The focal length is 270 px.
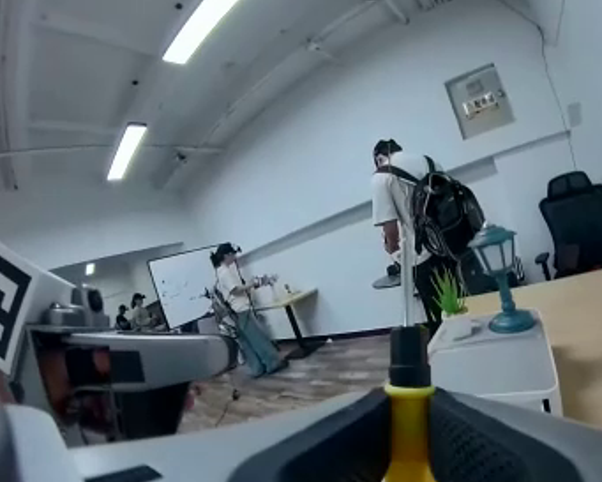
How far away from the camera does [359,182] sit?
2626mm

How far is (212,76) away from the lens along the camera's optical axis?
290.1cm

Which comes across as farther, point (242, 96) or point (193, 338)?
point (242, 96)

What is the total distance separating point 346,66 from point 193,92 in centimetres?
178.5

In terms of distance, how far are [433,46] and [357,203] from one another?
65.51 inches

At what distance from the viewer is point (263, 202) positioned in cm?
365.3

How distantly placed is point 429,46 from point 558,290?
2398mm

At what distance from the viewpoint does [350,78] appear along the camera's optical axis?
2522mm

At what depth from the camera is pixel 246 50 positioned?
8.558 ft

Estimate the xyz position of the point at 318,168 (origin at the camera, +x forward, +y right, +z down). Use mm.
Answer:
(2954, 170, -793)

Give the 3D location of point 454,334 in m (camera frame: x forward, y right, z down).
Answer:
(0.396, 0.261, 0.169)

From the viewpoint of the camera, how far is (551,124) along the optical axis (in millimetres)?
1295

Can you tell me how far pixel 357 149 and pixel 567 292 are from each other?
7.778 ft

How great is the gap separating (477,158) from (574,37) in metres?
1.141

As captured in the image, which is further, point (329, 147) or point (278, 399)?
point (329, 147)

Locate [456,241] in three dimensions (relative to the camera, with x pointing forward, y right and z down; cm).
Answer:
(106.3, 69.3, -0.8)

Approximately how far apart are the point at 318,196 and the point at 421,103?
4.777 feet

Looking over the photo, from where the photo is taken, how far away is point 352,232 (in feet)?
9.383

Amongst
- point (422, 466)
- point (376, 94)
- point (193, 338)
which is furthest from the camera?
point (376, 94)

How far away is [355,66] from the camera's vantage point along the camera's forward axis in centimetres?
246.5

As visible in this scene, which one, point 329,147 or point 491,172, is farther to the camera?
point 329,147

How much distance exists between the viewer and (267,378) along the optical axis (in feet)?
9.309

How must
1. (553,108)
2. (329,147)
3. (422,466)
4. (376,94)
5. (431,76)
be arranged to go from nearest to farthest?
(422,466) < (553,108) < (431,76) < (376,94) < (329,147)
